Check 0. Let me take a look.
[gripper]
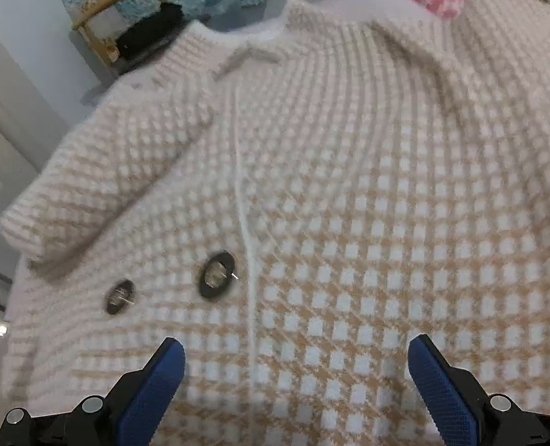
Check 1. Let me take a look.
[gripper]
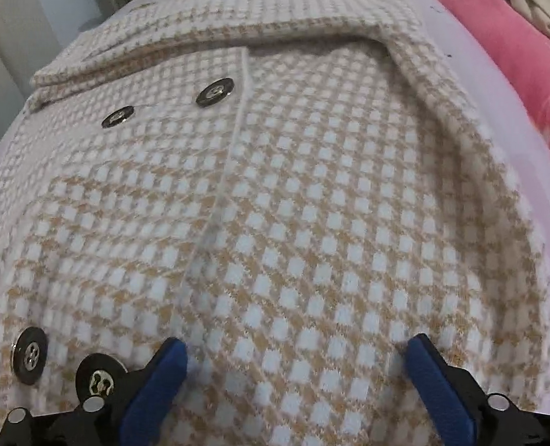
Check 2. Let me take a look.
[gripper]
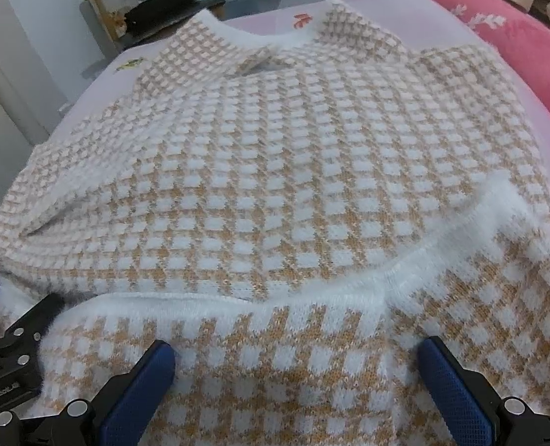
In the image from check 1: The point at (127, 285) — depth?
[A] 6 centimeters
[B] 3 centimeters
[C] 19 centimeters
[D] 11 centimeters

[D]

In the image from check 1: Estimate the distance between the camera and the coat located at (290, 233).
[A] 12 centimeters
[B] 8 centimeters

[A]

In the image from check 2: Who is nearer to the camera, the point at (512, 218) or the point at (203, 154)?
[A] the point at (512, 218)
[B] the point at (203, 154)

[A]

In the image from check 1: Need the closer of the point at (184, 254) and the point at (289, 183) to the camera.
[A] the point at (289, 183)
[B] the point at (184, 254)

[B]

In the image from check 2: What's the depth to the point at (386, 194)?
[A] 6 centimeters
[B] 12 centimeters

[B]

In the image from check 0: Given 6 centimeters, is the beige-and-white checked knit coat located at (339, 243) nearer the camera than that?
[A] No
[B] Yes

[A]

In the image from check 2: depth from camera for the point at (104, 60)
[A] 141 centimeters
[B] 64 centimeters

[A]

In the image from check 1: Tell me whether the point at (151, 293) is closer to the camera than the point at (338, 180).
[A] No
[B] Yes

[B]

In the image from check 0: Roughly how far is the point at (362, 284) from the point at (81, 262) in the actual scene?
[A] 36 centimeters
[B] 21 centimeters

[B]

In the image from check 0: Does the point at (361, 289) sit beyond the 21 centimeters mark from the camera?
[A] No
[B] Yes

[A]

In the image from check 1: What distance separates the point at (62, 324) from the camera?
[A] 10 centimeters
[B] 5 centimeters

[A]

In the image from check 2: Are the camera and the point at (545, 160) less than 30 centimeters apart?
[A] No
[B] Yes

[B]

